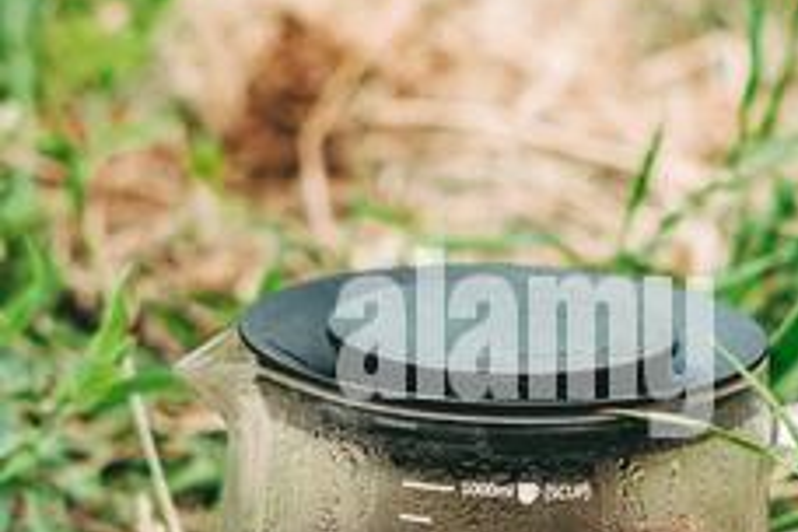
**Question:** What is the distance between the black teapot lid at pixel <505, 341> and the point at <666, 400>, measured point to point (mm)?
**Answer:** Roughly 38 millimeters

**Question:** For this image, determine the depth of the black teapot lid. Answer in mm.
**Answer:** Roughly 735 millimeters

**Question:** Give the depth of the point at <523, 523> relative to the camera. Answer in mm.
**Answer:** Roughly 721 millimeters

**Question:** Depth-wise, which is further back, the point at <666, 400> or the point at <36, 365>?
**Answer:** The point at <36, 365>

**Question:** Give the depth of the point at <358, 456> relative to the camera. Answer in mm.
**Answer:** Roughly 730 millimeters

**Question:** How far is the point at <523, 523> away from the point at <36, 365> (mm)?
**Answer:** Roughly 234 millimeters

